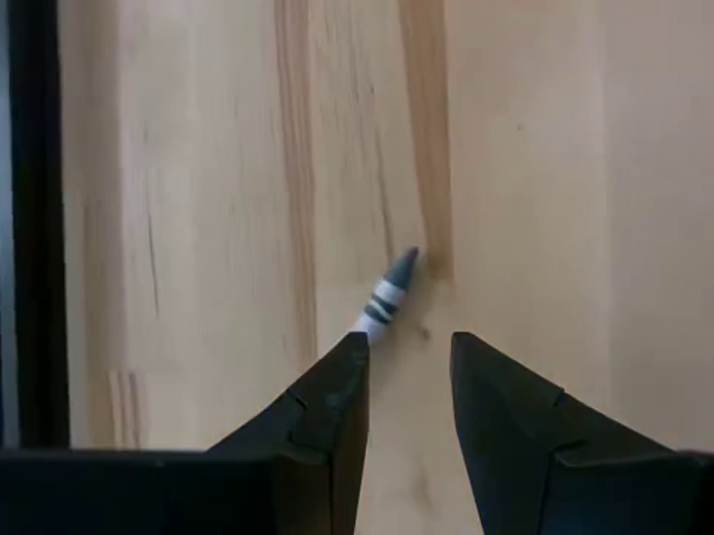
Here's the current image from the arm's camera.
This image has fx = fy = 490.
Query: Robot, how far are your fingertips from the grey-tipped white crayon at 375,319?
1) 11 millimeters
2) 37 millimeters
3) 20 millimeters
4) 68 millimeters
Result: 2
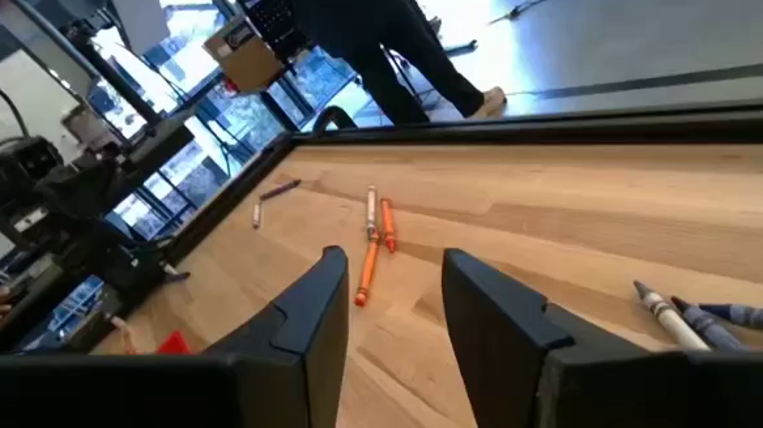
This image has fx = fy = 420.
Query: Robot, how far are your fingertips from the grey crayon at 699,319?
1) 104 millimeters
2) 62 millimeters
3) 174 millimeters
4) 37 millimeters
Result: 3
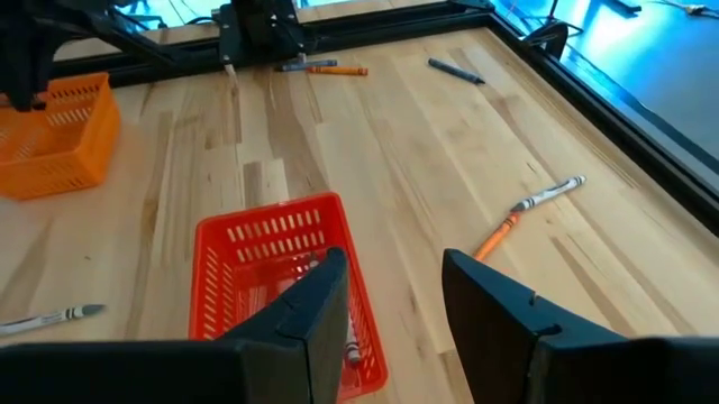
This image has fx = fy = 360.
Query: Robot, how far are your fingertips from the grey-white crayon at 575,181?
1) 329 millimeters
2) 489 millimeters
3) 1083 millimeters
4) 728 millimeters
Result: 1
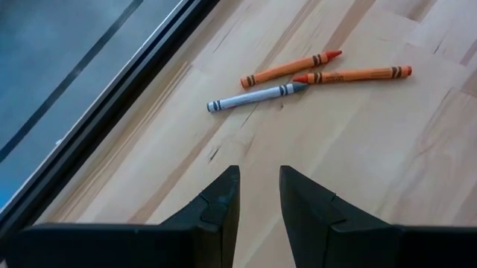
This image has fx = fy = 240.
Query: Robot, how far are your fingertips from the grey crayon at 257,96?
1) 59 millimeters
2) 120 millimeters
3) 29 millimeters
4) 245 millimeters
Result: 2
